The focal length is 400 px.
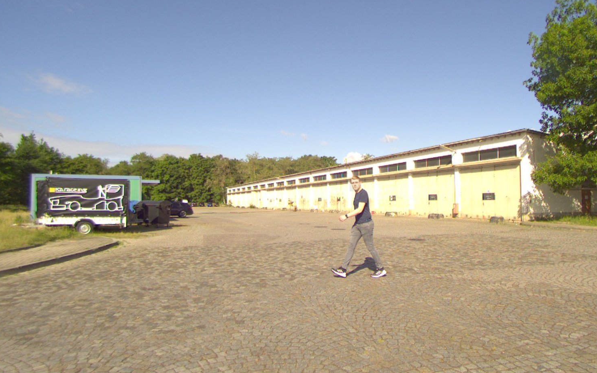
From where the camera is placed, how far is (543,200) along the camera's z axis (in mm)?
25161

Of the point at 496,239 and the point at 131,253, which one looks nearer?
the point at 131,253

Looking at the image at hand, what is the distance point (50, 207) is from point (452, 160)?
26398 millimetres

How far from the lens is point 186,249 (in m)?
11.9

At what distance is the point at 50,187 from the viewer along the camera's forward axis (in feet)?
55.6

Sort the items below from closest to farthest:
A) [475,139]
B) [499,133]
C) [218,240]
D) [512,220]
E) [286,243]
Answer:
[286,243] → [218,240] → [512,220] → [499,133] → [475,139]

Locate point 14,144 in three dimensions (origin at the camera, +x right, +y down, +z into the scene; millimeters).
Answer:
(-54200, -7801, 78621)

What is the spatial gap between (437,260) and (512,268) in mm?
1565

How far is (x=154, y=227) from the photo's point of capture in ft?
66.2

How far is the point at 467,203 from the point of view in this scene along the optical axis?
29.3 m

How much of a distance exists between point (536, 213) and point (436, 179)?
8.98 m

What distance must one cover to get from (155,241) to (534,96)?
68.8ft

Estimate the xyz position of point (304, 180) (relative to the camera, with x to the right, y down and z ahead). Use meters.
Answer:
(0.94, -0.91, 59.71)

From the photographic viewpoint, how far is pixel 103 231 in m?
17.3

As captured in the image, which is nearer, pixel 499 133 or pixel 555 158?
pixel 555 158

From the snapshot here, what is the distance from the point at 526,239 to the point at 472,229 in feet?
14.8

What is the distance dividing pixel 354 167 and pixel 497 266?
3858 centimetres

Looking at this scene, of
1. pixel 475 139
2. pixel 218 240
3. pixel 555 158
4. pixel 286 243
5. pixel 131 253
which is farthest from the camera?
pixel 475 139

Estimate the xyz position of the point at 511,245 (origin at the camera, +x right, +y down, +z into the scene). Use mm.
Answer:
(6504, 1731, 11862)

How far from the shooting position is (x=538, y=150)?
25103 mm

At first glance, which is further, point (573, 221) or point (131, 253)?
point (573, 221)

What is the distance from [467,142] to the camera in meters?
29.2

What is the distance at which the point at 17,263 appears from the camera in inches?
374
